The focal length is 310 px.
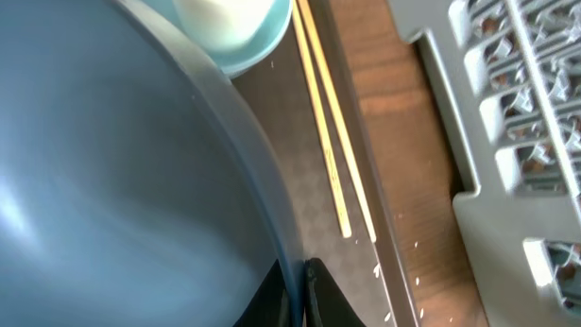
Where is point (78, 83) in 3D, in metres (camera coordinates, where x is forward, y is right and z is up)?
(0.117, -0.081, 0.030)

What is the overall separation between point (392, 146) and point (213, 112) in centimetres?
22.6

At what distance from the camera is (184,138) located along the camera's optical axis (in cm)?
11.8

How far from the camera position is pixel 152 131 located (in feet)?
0.40

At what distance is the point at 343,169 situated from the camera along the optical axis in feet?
0.84

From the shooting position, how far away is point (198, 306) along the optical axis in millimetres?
125

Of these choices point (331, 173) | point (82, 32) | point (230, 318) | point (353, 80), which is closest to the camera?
point (82, 32)

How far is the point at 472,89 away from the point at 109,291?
0.27 m

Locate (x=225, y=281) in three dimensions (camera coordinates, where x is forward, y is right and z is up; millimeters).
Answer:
(121, -26, -47)

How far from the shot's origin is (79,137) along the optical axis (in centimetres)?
13.0

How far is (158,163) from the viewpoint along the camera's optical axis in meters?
0.13

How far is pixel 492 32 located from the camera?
0.718 ft

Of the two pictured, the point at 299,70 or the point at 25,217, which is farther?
the point at 299,70

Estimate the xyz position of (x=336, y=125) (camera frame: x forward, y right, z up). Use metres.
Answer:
(0.257, 0.039, 0.032)

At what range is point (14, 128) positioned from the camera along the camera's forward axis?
0.13 m

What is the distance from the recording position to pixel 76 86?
0.389 ft

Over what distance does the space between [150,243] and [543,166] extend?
252 mm

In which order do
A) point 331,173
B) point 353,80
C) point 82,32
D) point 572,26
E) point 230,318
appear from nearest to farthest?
1. point 82,32
2. point 230,318
3. point 331,173
4. point 353,80
5. point 572,26

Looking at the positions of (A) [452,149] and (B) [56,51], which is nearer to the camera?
(B) [56,51]

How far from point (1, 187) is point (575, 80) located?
0.48 metres

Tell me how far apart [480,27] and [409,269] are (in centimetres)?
20.3

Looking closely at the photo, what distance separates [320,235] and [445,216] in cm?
12.5

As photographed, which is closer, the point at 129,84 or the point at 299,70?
the point at 129,84
